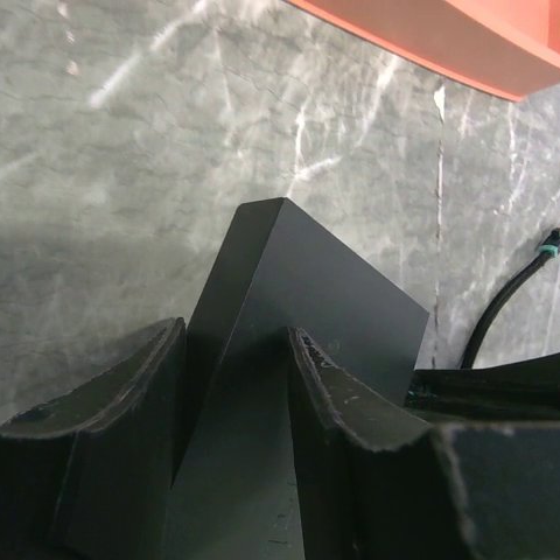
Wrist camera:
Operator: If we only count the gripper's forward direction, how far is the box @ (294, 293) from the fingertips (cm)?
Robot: 1.3cm
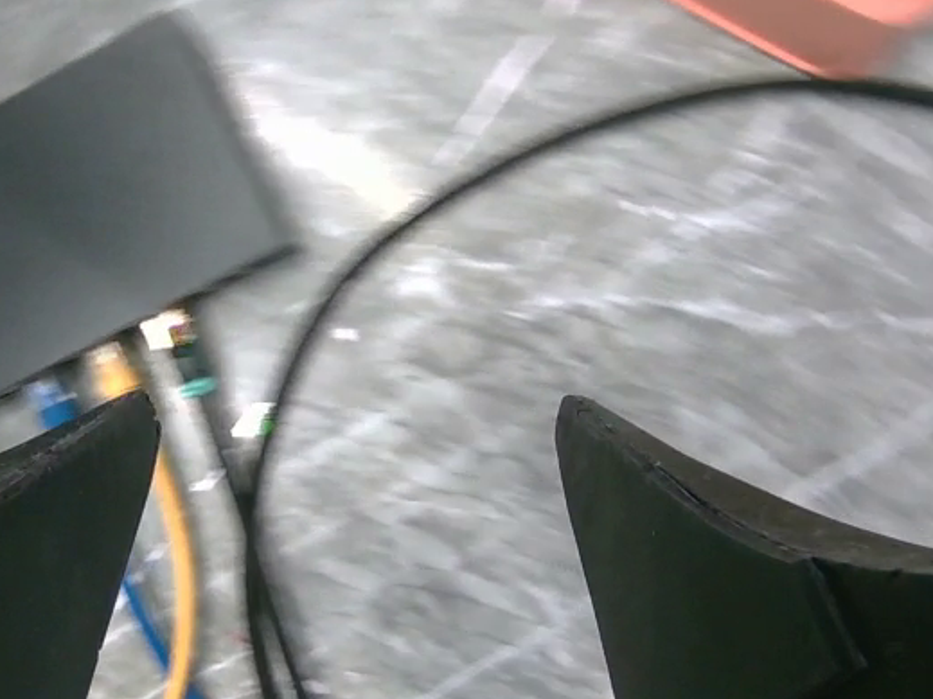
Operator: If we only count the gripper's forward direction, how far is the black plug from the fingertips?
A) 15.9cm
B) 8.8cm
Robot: B
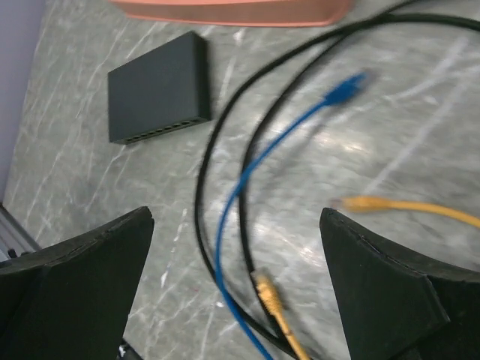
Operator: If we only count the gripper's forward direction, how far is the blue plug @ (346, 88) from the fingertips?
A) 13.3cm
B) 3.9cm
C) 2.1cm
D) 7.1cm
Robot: A
